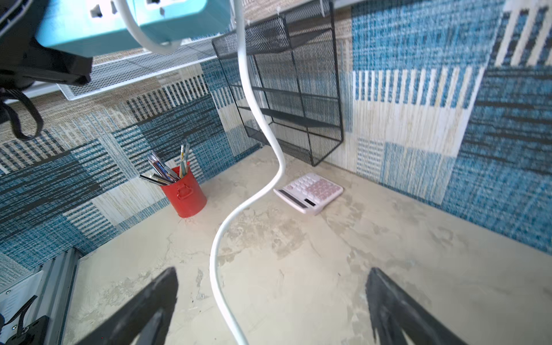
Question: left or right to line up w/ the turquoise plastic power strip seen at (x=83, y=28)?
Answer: Left.

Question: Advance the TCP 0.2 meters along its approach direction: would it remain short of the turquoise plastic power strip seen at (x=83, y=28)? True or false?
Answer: False.

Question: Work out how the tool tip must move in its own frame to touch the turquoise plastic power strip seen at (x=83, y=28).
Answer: Left by 0.144 meters, then up by 0.112 meters, then forward by 0.111 meters.

